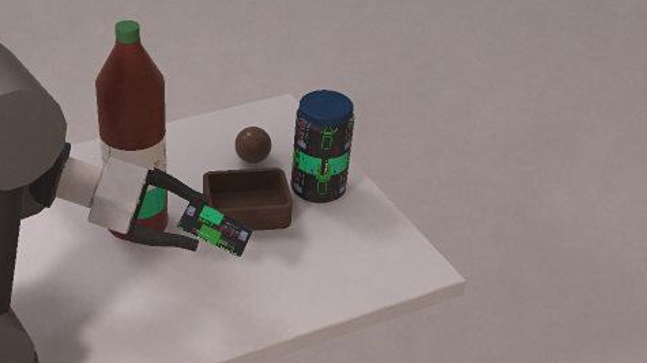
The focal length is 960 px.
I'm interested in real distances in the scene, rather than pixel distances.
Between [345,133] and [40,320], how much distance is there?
0.484m

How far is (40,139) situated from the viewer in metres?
0.874

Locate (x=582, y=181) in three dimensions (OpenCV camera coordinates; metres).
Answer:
(0.660, 0.001, 2.560)

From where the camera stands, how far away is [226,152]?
1.492 metres

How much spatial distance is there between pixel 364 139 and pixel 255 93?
14.49 inches

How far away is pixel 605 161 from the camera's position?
8.667ft

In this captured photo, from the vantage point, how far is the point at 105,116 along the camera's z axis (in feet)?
3.919

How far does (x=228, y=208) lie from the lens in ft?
4.337

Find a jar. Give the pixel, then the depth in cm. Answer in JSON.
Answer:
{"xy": [322, 146], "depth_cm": 134.1}

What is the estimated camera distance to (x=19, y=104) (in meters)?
0.839

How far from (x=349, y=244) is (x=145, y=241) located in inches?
13.30

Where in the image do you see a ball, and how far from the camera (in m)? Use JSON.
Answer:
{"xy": [252, 144], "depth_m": 1.437}

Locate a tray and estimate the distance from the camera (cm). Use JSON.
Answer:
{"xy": [251, 196], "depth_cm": 140.5}

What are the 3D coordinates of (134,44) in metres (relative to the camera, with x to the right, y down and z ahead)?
(-0.231, -0.168, 1.158)

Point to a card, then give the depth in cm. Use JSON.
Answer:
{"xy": [215, 227], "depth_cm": 116.6}

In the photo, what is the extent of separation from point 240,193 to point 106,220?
1.045ft

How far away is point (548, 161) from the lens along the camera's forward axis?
2622mm

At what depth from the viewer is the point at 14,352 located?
1000 mm
